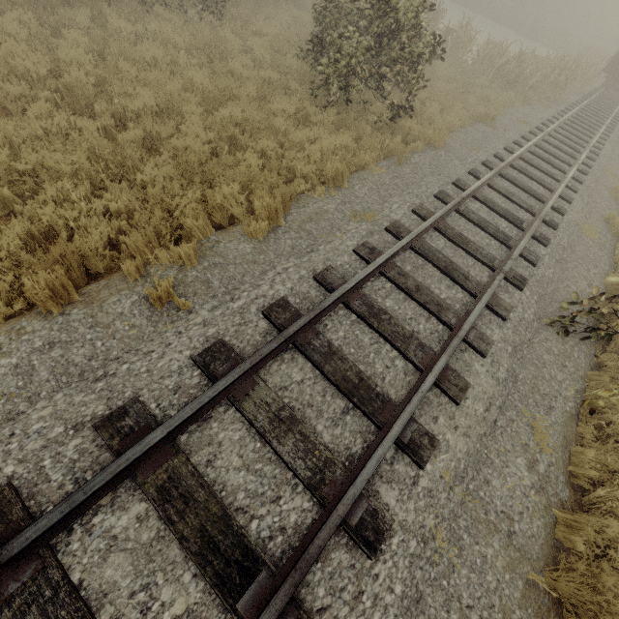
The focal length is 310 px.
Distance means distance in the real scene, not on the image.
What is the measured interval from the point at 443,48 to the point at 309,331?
9.04 meters

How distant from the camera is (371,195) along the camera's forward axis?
6402mm

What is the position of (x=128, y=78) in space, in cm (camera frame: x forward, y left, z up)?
(675, 395, 503)

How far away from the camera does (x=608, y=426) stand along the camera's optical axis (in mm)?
4902

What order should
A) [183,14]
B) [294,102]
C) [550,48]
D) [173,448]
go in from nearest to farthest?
[173,448] → [294,102] → [183,14] → [550,48]

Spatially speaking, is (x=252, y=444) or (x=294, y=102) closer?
(x=252, y=444)

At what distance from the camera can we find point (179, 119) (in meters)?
6.73

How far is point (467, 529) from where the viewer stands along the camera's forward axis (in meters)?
3.18

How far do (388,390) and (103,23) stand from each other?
1192 cm

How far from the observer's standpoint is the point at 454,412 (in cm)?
376

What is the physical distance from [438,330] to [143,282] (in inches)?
159

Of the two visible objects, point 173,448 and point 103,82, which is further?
point 103,82

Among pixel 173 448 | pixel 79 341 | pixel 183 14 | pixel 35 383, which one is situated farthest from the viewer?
pixel 183 14

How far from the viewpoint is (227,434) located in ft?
9.74

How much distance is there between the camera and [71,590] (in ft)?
6.91

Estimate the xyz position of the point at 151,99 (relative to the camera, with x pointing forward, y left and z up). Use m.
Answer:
(6.38, 3.26, 4.34)

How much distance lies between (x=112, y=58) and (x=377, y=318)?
8871mm

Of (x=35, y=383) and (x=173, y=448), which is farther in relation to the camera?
(x=35, y=383)

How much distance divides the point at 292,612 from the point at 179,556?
952 millimetres

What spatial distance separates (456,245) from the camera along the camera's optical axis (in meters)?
5.87

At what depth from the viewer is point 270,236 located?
491 cm

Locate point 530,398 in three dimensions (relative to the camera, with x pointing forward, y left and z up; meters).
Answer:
(4.39, -3.14, -1.27)

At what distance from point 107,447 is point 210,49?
10693 millimetres
